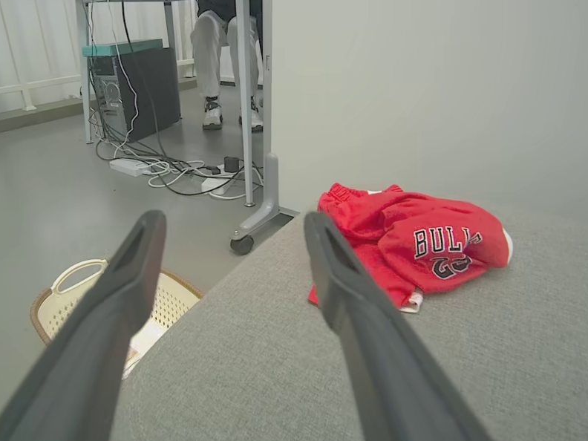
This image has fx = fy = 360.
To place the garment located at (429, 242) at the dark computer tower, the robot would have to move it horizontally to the left in the image.
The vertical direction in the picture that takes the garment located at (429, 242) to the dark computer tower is up.
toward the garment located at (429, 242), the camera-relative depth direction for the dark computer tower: closer
